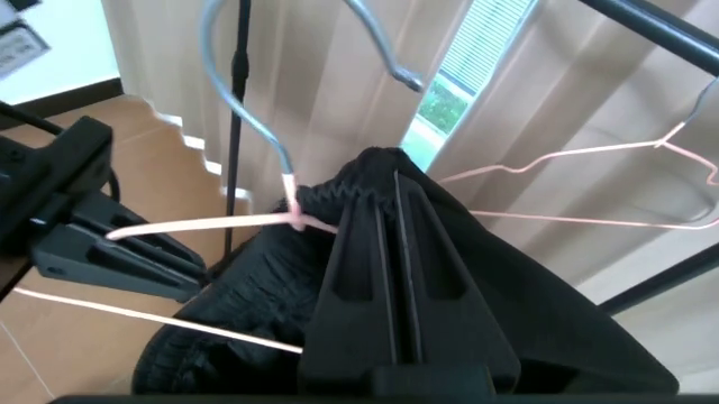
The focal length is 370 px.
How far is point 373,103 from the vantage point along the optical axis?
81.9 centimetres

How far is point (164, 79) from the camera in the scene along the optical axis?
148.3 centimetres

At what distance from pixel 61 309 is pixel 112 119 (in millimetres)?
897

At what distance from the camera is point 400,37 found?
0.69 m

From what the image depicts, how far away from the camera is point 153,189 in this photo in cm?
145.5

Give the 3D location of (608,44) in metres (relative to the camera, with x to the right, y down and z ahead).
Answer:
(0.348, -0.223, 0.488)

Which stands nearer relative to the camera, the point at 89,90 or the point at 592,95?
the point at 592,95

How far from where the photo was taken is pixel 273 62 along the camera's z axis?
0.95 metres

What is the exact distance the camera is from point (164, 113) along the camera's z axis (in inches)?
65.42

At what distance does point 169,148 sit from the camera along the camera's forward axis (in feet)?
5.25

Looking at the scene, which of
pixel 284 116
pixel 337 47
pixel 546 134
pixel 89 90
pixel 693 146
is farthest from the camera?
pixel 89 90

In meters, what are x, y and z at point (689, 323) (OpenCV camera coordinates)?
(0.559, 0.199, 0.593)

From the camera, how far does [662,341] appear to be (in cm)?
63.6

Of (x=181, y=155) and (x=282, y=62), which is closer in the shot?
(x=282, y=62)

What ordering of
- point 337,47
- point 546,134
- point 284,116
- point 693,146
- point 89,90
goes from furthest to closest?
point 89,90 → point 284,116 → point 337,47 → point 546,134 → point 693,146

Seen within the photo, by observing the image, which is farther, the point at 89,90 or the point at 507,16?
the point at 89,90

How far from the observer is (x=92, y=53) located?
1.43m

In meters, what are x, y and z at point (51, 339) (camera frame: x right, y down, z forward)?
(-0.889, 0.391, 1.027)

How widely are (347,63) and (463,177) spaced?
0.36 meters

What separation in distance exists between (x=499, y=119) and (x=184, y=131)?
1.45 meters

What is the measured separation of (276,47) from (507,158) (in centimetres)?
62.8

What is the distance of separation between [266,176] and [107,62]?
91.8cm

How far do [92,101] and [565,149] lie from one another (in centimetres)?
185.5
